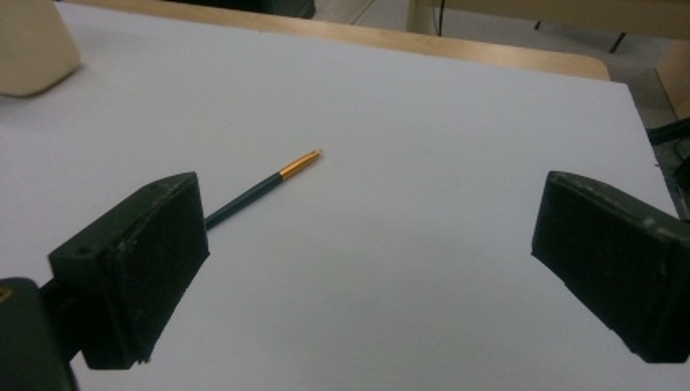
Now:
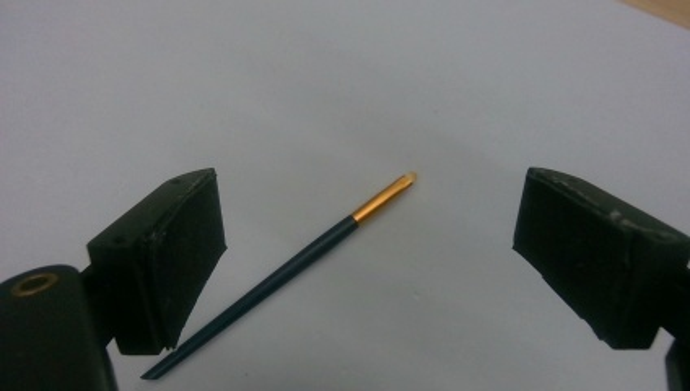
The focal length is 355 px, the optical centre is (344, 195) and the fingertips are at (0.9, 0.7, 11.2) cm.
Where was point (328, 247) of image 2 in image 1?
[261, 193]
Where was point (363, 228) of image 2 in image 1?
[288, 182]
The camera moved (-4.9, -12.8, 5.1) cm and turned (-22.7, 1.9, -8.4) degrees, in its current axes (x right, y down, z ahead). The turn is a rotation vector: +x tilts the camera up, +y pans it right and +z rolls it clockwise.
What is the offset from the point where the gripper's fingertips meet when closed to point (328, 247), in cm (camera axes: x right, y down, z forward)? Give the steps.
Match in image 1: (261, 193)
Lens distortion: small
Without the rotation = (261, 193) rotated by (22.7, -1.9, 8.4) degrees = (252, 29)
Disparity in y = 29 - 247 = -218 px
Pixels from centre = 29 - 195 = -166 px
Depth = (focal length * move down - pixels from centre * move ahead) / disparity = (355 * (-12.8) - (-166) * 5.1) / (-218) = (-4544 - (-846.6)) / (-218) = -3697.4 / (-218) = 17.0 cm
Right of the camera = (x - centre x) * depth / focal length = (328 - 344) * 17.0 / 355 = -0.8 cm
Down from the camera = (y - centre y) * depth / focal length = (247 - 195) * 17.0 / 355 = 2.5 cm
From the fingertips = (right, down, depth) - fingertips = (-0.8, 2.5, 17.0) - (0.9, 0.7, 11.2) = (-1.7, 1.8, 5.8) cm
Between the fingers? no
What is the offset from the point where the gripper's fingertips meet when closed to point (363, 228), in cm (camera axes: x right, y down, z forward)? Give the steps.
Match in image 1: (288, 182)
Lens distortion: small
Without the rotation = (288, 182) rotated by (22.7, -1.9, 8.4) degrees = (283, 21)
Disparity in y = 21 - 228 = -207 px
Pixels from centre = 21 - 195 = -174 px
Depth = (focal length * move down - pixels from centre * move ahead) / disparity = (355 * (-12.8) - (-174) * 5.1) / (-207) = (-4544 - (-887.4)) / (-207) = -3656.6 / (-207) = 17.7 cm
Right of the camera = (x - centre x) * depth / focal length = (363 - 344) * 17.7 / 355 = 0.9 cm
Down from the camera = (y - centre y) * depth / focal length = (228 - 195) * 17.7 / 355 = 1.6 cm
From the fingertips = (right, down, depth) - fingertips = (0.9, 1.6, 17.7) - (0.9, 0.7, 11.2) = (0.0, 0.9, 6.5) cm
Between the fingers? no
